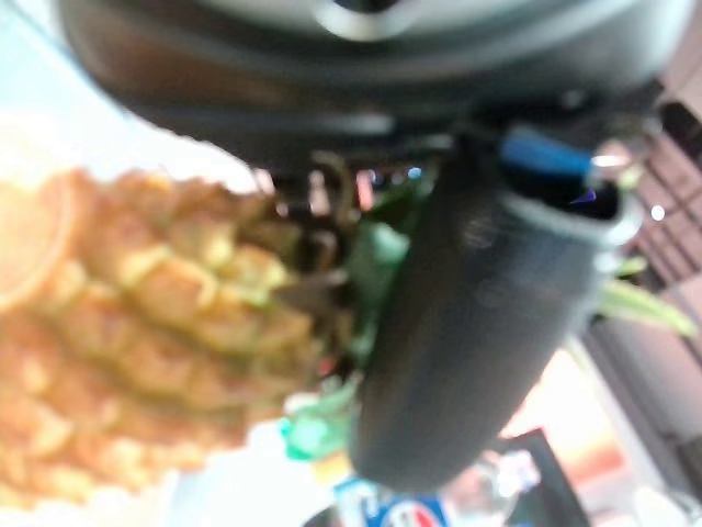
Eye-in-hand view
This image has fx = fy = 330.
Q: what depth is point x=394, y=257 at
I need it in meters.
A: 0.083 m
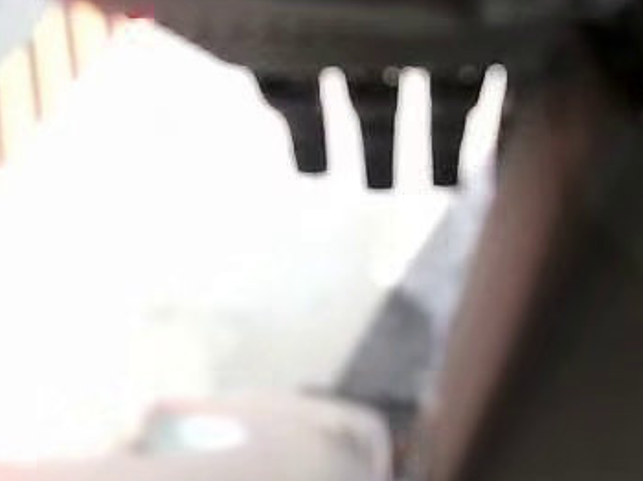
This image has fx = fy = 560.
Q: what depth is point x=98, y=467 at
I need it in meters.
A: 0.090 m
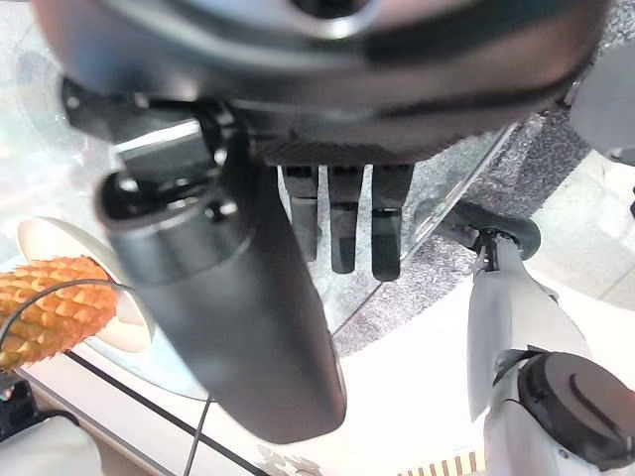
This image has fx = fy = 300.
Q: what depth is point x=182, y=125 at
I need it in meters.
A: 0.048 m
